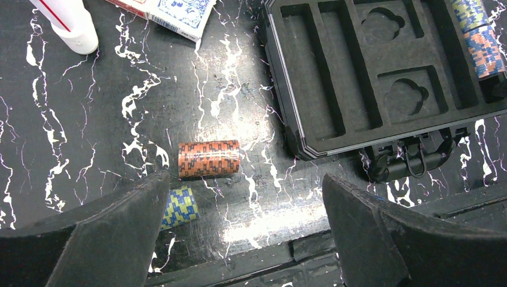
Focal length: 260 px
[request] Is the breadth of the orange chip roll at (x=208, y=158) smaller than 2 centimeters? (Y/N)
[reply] N.
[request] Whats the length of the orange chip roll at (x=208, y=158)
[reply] Roughly 6.7 centimeters.
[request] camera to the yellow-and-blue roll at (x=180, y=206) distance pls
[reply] Roughly 27.2 centimeters.
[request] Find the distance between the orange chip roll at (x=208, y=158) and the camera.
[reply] Roughly 28.5 centimeters.
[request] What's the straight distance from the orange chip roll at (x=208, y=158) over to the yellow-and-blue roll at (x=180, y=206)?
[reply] Roughly 5.9 centimeters.
